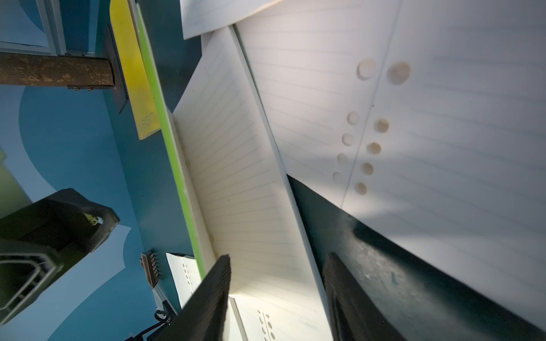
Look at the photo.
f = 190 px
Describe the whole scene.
Lined white paper, some of it with punched holes, lies on a dark surface, next to something with a bright green edge. Two dark gripper fingers reach in from the bottom of the picture. Blue shapes, a yellow item and a dark, boxy object can be seen towards the left.

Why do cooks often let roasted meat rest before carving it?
Resting helps the meat keep more of its juices when it is cut.

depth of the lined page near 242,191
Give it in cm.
15.9 cm.

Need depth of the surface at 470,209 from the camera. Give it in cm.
6.7 cm.

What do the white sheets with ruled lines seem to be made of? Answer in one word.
Paper

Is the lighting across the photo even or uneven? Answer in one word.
Uneven

